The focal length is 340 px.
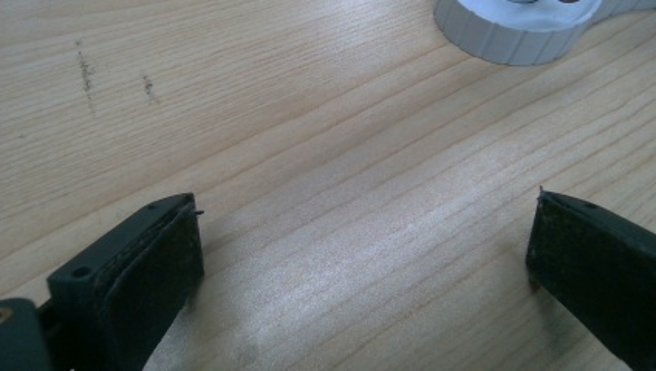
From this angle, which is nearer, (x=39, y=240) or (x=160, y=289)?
(x=160, y=289)

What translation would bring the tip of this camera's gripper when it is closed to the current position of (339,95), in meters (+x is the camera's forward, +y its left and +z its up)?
(0.010, 0.005, 0.041)

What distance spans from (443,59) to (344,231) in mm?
81

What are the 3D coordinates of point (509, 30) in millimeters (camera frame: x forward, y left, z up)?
(118, -64, 55)

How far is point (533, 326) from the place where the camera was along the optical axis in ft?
0.29

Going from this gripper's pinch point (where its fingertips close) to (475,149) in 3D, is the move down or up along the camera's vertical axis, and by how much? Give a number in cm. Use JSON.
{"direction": "up", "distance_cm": 2.0}

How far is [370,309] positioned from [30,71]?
15.5 cm

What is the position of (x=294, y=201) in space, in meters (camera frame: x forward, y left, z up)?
(0.105, 0.010, -0.005)

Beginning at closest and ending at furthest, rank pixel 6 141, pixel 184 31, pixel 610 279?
pixel 610 279, pixel 6 141, pixel 184 31

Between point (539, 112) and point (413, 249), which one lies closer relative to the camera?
point (413, 249)

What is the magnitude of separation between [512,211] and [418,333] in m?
0.05

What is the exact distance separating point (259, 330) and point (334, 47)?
107 mm

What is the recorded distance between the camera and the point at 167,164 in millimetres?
111

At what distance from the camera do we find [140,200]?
0.10 meters

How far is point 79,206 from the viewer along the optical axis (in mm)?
105

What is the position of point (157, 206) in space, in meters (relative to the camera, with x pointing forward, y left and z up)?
(0.075, 0.038, -0.005)

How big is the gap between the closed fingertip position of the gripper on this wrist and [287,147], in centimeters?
3.1

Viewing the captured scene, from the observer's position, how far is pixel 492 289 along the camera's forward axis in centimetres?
9.2

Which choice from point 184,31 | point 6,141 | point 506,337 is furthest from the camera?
point 184,31

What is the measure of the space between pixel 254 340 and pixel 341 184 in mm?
51

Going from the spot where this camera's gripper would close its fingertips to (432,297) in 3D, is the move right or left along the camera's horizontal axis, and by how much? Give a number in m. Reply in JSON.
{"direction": "right", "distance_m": 0.019}

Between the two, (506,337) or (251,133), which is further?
(251,133)

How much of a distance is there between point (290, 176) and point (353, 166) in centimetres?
2.1

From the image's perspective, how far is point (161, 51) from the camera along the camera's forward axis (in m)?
0.13

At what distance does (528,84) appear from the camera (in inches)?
4.92

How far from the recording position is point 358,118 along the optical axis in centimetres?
11.9

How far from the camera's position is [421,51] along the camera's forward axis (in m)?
0.13
